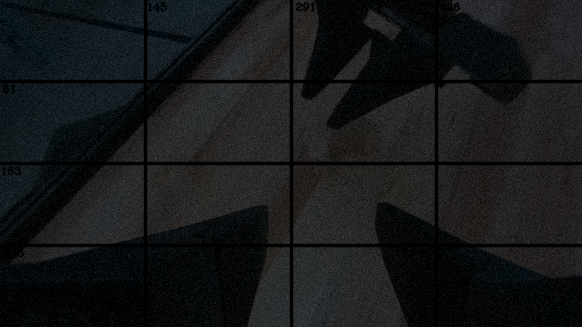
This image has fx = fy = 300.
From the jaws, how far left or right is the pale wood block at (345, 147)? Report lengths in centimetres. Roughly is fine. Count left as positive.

-3

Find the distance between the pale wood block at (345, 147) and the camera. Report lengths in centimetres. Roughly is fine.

26

